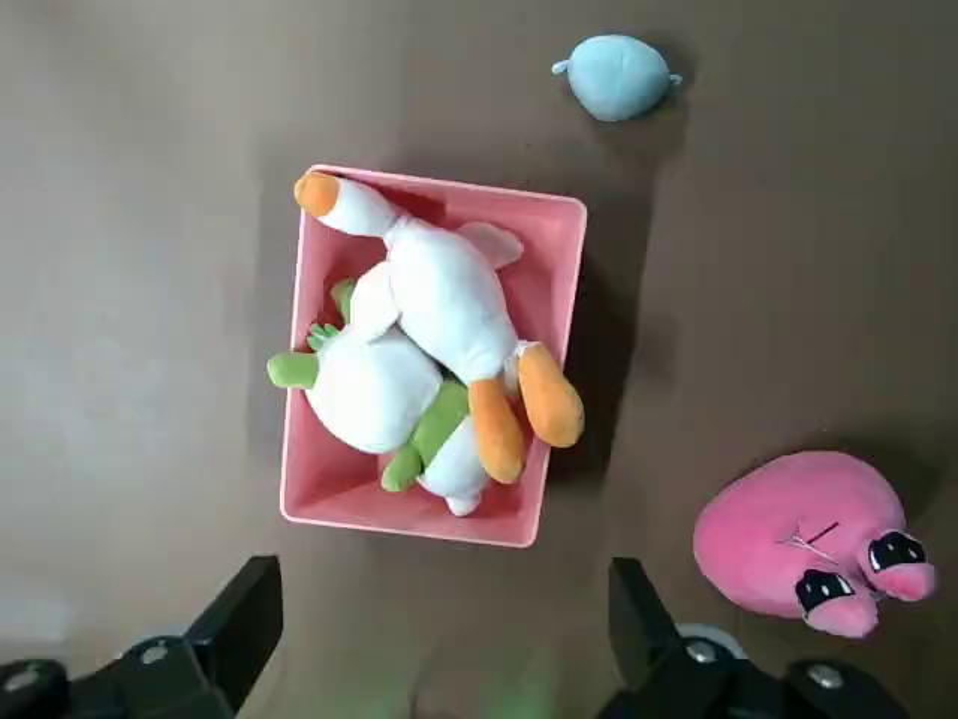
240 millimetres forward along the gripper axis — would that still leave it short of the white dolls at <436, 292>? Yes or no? yes
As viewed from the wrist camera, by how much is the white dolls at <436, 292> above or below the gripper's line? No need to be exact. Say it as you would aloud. up seventy-four millimetres
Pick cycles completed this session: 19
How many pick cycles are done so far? 19 pick cycles
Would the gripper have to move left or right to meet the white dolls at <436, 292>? left
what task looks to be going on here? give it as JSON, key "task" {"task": "probably sorting plush toys into or out of a bin"}
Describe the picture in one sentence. A top-down view of a pink bin holding two mostly white plush toys, with a pink plush and a small light-blue plush lying outside it on a brownish surface and black gripper fingers at the bottom edge.
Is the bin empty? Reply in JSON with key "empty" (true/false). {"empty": false}
